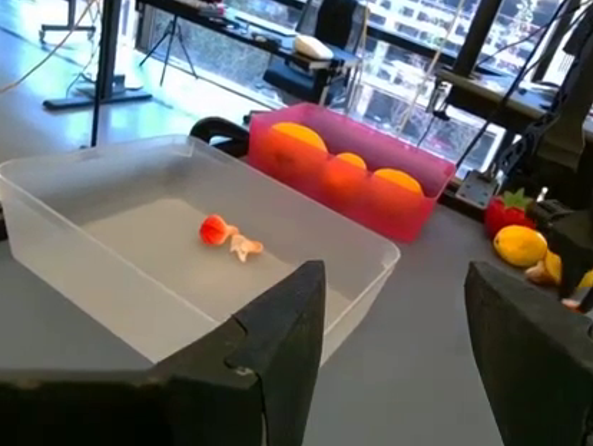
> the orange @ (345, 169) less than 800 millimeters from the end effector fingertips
yep
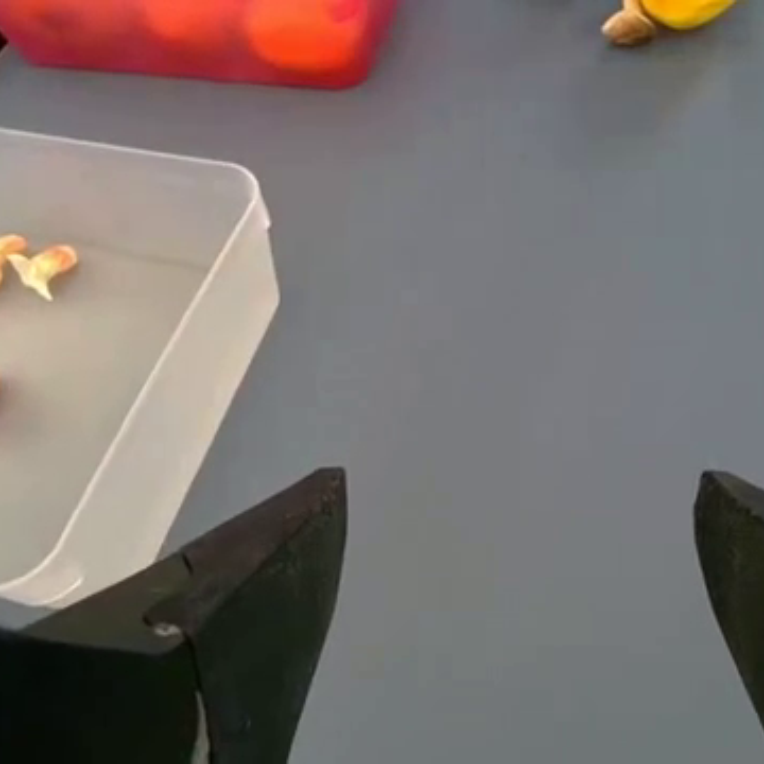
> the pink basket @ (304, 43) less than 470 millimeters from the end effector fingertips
yep
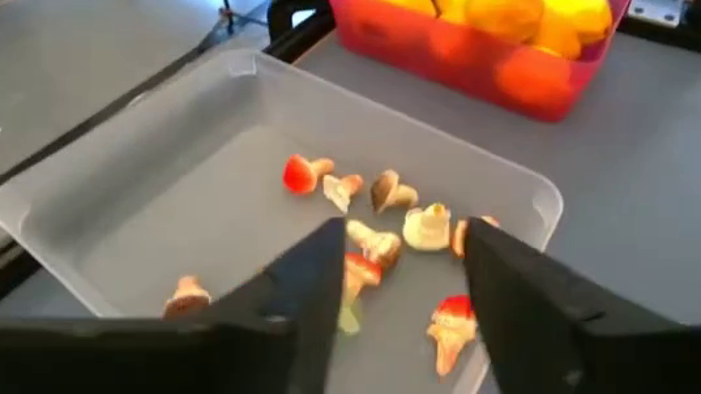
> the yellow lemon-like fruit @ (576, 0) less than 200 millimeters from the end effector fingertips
nope
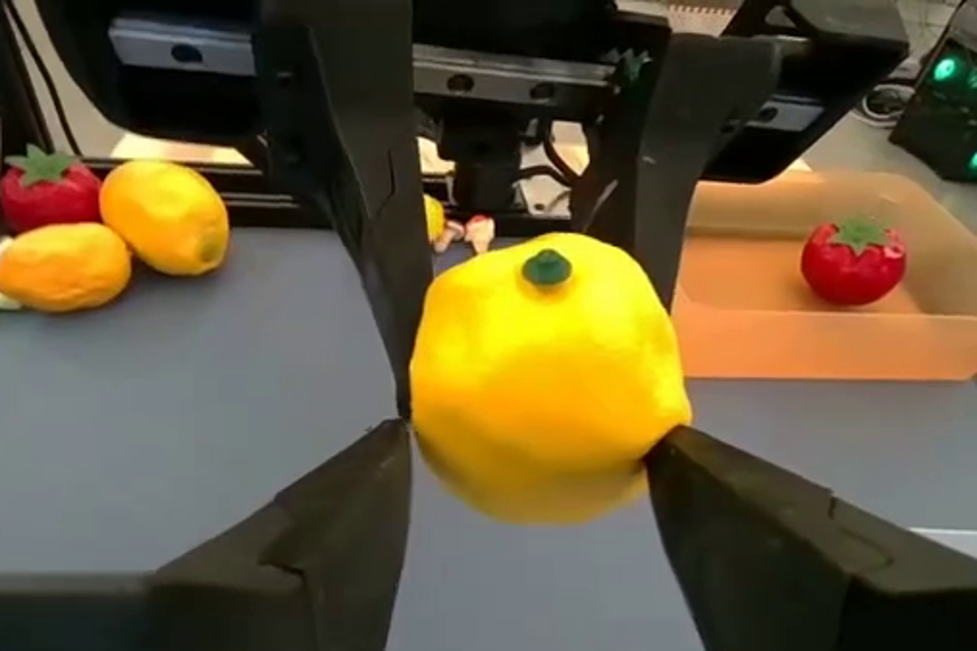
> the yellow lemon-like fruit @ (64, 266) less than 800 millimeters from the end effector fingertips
yep
